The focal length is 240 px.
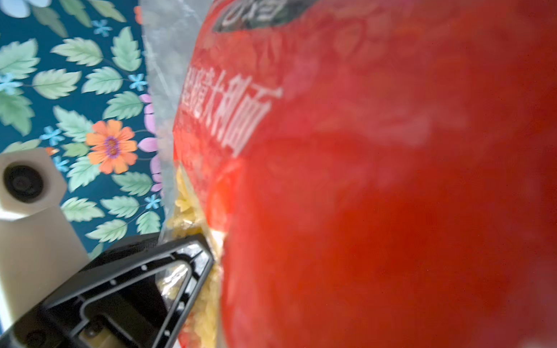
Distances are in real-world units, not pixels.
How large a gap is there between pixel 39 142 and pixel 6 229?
1.402 ft

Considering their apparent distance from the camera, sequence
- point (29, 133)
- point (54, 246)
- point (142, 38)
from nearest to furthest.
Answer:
point (54, 246)
point (29, 133)
point (142, 38)

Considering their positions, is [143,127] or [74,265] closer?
[74,265]

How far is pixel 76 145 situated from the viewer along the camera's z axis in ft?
1.489

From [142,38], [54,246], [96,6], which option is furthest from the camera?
[142,38]

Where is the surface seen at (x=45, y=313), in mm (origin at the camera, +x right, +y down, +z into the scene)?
(-108, 61, 105)

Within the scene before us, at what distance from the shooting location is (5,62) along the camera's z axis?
38.0cm

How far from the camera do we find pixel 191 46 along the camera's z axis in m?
0.307

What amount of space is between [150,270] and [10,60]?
517mm

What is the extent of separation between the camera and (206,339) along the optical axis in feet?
0.400

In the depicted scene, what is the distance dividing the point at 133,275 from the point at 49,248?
63 millimetres

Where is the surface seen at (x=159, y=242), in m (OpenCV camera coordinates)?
(-0.066, 0.035, 0.128)

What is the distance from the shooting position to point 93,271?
0.118m

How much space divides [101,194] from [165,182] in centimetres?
15.7

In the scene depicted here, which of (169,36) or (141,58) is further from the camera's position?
(141,58)

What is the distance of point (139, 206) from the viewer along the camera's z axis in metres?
0.542

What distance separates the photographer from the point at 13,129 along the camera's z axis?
0.394 metres

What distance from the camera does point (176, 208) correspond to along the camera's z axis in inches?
5.05

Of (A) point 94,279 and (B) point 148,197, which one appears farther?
(B) point 148,197

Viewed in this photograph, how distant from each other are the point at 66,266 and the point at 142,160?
44.4 centimetres

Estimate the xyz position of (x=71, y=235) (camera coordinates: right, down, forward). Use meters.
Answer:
(-0.131, 0.036, 0.144)

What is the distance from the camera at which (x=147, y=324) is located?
128 mm

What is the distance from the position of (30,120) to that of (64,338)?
1.574 ft
